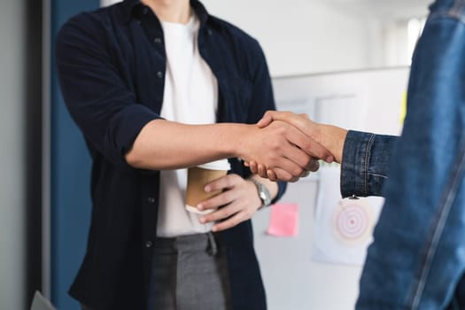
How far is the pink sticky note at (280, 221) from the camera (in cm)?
214.3
